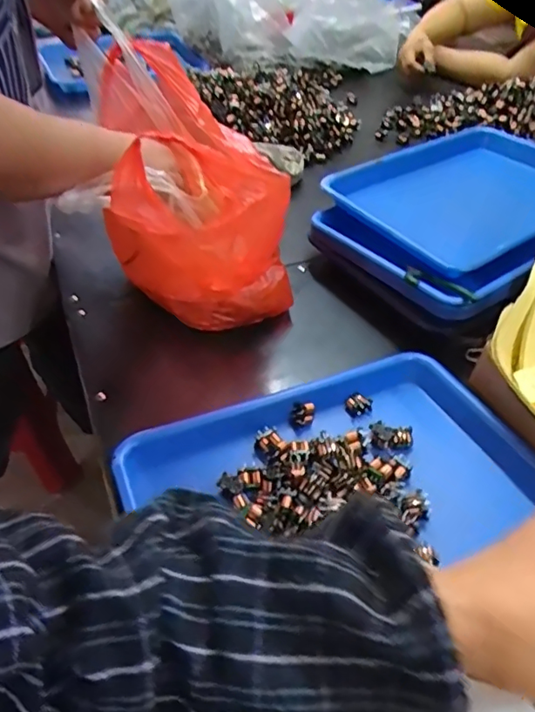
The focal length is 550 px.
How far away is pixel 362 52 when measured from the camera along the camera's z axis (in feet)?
4.077

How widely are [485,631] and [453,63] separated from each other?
1272 millimetres

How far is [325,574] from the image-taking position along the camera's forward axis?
0.212 m

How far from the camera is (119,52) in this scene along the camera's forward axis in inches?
23.76

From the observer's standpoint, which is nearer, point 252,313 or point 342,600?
point 342,600

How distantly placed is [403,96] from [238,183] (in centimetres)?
84.9

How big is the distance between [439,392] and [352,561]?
0.369 meters

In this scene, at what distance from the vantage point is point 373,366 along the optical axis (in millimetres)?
551

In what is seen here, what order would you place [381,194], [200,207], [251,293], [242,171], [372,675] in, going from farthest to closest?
[381,194] > [251,293] > [200,207] > [242,171] > [372,675]

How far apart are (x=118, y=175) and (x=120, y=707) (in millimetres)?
394

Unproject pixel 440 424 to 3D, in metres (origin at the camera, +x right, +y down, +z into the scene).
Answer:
(0.191, 0.076, 0.606)

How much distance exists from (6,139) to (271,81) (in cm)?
64.0

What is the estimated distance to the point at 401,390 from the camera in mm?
582

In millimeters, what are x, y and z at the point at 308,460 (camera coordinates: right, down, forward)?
(37, 92, 483)

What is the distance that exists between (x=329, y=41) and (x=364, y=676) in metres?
1.297

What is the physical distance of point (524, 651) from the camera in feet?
0.641

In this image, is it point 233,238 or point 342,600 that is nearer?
point 342,600

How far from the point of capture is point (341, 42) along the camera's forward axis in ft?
3.987

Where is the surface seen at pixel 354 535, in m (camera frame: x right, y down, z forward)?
(0.042, 0.087, 0.265)

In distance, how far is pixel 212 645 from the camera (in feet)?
0.679

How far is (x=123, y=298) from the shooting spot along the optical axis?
26.79 inches

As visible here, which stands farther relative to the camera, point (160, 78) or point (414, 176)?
point (414, 176)

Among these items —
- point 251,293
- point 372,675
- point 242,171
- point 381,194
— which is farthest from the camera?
point 381,194
